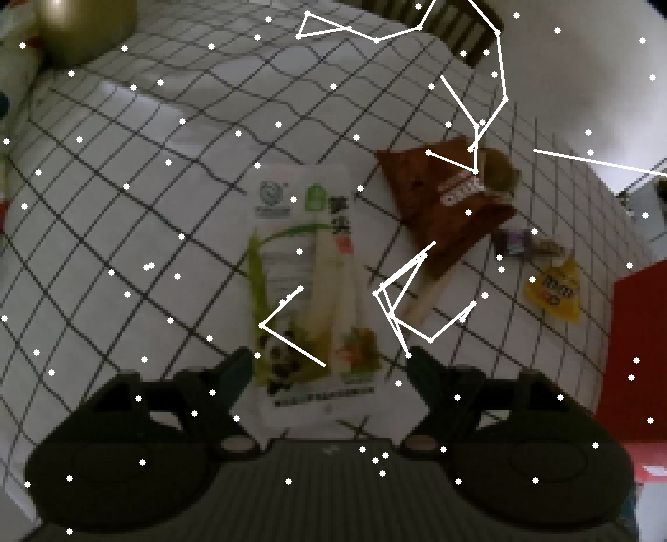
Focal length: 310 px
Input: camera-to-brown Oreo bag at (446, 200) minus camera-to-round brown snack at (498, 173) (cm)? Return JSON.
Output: {"result_cm": -4.8}
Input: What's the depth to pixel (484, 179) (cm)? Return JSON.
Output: {"result_cm": 24.2}
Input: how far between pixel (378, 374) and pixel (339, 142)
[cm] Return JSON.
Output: {"result_cm": 17.8}
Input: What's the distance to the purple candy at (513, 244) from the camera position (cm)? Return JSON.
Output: {"result_cm": 22.9}
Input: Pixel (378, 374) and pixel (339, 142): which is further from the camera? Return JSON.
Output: {"result": "pixel (339, 142)"}
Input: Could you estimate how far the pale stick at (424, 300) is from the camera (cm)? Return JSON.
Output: {"result_cm": 19.9}
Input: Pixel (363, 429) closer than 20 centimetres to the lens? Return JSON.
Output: {"result": true}
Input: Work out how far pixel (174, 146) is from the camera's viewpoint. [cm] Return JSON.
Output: {"result_cm": 20.2}
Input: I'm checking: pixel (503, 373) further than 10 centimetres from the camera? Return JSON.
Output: {"result": true}
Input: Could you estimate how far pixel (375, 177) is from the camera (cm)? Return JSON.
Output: {"result_cm": 23.1}
